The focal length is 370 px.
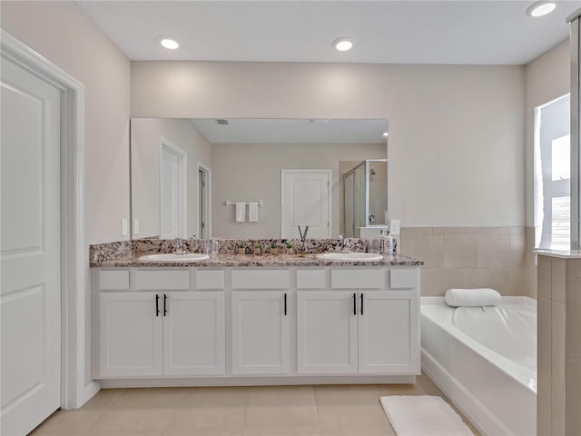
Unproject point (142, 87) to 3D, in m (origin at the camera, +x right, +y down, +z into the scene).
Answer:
(-1.18, -1.04, 2.93)

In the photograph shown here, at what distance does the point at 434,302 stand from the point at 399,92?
176 centimetres

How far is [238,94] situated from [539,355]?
2.57 m

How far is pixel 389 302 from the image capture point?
2.45 meters

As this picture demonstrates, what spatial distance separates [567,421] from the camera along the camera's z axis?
1229 millimetres

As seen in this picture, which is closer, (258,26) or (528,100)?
(258,26)

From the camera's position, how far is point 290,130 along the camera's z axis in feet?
9.82

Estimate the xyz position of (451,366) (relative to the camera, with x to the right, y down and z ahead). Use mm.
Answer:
(1042, 960, 2373)

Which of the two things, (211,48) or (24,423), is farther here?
(211,48)

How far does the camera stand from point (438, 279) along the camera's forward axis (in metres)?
3.07

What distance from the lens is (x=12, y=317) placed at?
1810 millimetres

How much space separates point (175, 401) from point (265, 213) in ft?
4.83

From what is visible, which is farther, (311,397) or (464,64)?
(464,64)

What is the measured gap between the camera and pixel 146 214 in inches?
116

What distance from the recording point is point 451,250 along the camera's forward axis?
306 centimetres

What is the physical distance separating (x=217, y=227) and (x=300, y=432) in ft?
5.29

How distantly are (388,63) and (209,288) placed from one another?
224 centimetres

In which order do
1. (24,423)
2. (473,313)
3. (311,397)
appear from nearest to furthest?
(24,423), (311,397), (473,313)

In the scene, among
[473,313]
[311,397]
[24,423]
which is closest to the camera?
[24,423]

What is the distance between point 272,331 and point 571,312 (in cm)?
167

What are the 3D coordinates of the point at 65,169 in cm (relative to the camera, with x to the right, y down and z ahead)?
(-132, -29, 216)

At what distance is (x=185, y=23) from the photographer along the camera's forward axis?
94.7 inches

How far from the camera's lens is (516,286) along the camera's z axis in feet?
10.1
